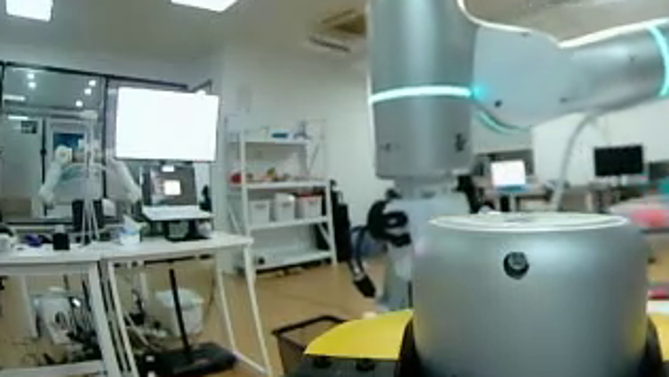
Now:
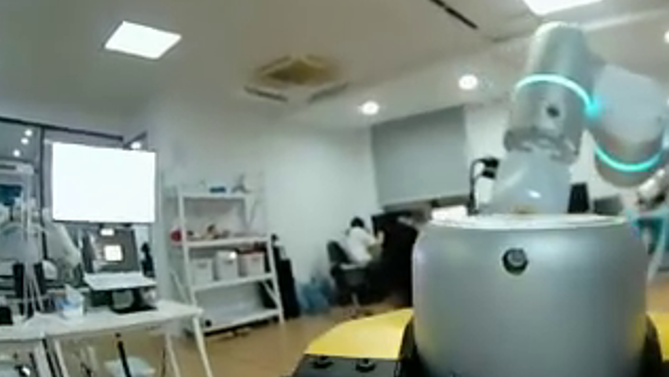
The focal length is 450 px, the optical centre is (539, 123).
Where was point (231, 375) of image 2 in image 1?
[277, 310]
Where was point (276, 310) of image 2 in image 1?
[329, 252]
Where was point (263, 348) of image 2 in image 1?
[312, 286]
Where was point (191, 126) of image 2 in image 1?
[256, 74]
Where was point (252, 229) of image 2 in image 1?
[312, 174]
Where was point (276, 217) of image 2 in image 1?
[336, 162]
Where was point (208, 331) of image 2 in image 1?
[260, 269]
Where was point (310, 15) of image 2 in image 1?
out of view
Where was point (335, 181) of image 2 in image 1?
hidden
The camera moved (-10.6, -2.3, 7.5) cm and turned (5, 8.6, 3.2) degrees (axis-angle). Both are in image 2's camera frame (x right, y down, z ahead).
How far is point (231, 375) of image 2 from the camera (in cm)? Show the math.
Match in image 1: (277, 310)
Lens distortion: too large to triangulate
Depth ≈ 225.4 cm
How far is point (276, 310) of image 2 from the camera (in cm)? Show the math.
Match in image 1: (329, 252)
Lens distortion: too large to triangulate
Depth ≈ 399.4 cm
